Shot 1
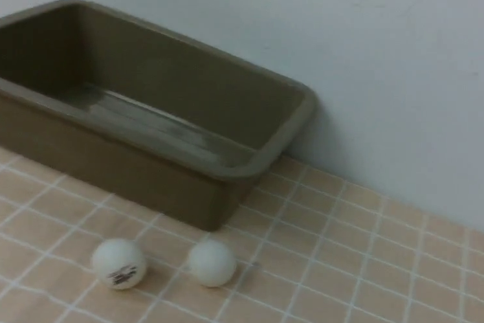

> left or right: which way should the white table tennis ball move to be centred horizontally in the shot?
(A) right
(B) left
A
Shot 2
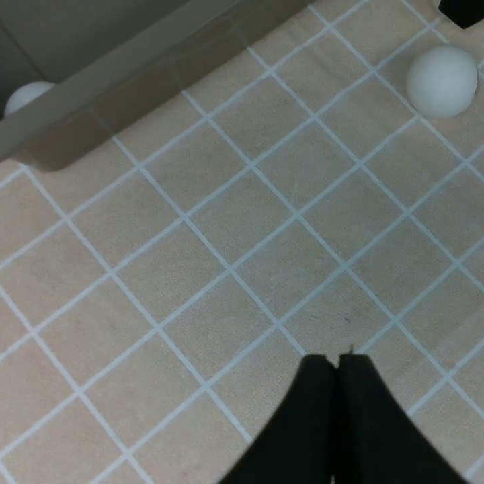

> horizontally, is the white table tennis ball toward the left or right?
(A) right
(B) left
A
